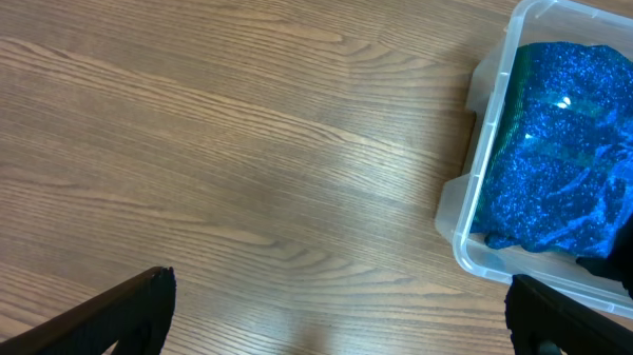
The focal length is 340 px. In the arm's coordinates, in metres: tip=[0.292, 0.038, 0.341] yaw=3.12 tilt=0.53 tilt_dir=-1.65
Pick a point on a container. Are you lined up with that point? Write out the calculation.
Container: at (550, 18)
Where the gripper would land: (328, 210)
Offset right in the picture ≈ 0.216 m
Offset up in the picture ≈ 0.201 m
Picture right, in the arm's axes = (cos(yaw), sin(yaw)) = (cos(3.12), sin(3.12)) = (-1.000, 0.022)
Picture up, in the arm's axes = (-sin(yaw), cos(yaw)) = (-0.022, -1.000)
Move = offset right × picture right + offset up × picture up = 0.216 × (-1.000, 0.022) + 0.201 × (-0.022, -1.000) = (-0.220, -0.196) m
New position = tip + move = (0.292, 0.038) + (-0.220, -0.196) = (0.072, -0.158) m
Length of the move = √((-0.220)² + (-0.196)²) = 0.295 m
Lined up (within 0.02 m)? 0.295 ≥ 0.02, so no
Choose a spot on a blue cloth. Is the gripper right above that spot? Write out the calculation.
Blue cloth: at (589, 102)
Where the gripper would land: (328, 210)
Offset right in the picture ≈ 0.246 m
Offset up in the picture ≈ 0.113 m
Picture right, in the arm's axes = (cos(yaw), sin(yaw)) = (cos(3.12), sin(3.12)) = (-1.000, 0.022)
Picture up, in the arm's axes = (-sin(yaw), cos(yaw)) = (-0.022, -1.000)
Move = offset right × picture right + offset up × picture up = 0.246 × (-1.000, 0.022) + 0.113 × (-0.022, -1.000) = (-0.248, -0.108) m
New position = tip + move = (0.292, 0.038) + (-0.248, -0.108) = (0.044, -0.070) m
Length of the move = √((-0.248)² + (-0.108)²) = 0.270 m
Lined up (within 0.02 m)? 0.270 ≥ 0.02, so no
